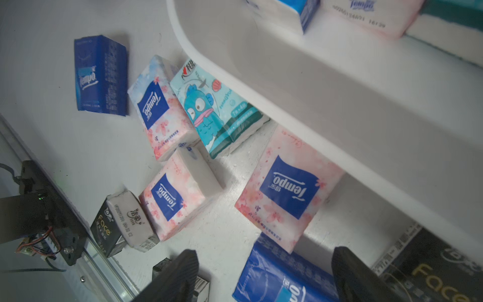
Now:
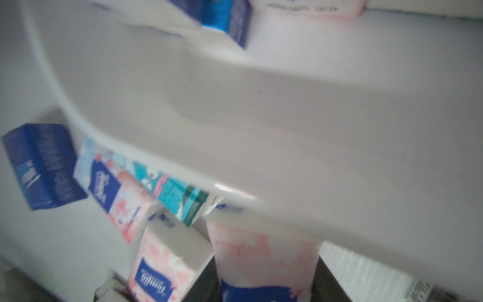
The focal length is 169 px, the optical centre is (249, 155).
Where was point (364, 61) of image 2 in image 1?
[391, 74]
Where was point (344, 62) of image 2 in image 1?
[376, 69]
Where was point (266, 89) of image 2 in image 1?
[309, 71]
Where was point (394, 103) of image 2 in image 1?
[403, 112]
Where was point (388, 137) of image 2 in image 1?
[390, 137]
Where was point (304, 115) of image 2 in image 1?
[332, 101]
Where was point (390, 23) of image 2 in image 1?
[419, 51]
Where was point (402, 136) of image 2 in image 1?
[401, 139]
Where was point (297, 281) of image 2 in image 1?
moved
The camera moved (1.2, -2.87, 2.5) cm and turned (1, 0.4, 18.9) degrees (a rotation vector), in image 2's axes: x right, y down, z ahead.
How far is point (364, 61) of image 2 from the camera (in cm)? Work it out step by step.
Match in image 1: (391, 74)
Lens distortion: small, but non-square pixels can throw off triangulation
Estimated depth: about 8.0 cm
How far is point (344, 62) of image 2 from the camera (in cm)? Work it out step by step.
Match in image 1: (376, 69)
Lens distortion: small, but non-square pixels can throw off triangulation
Estimated depth: about 8.3 cm
